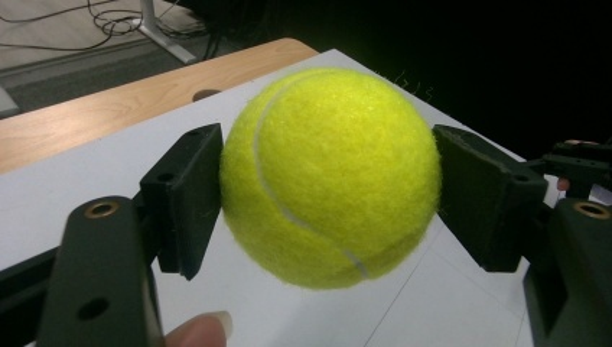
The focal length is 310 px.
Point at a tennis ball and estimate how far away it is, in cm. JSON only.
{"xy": [329, 159], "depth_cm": 8.5}
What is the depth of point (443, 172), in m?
0.102
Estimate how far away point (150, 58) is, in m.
1.659
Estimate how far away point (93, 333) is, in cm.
4.6
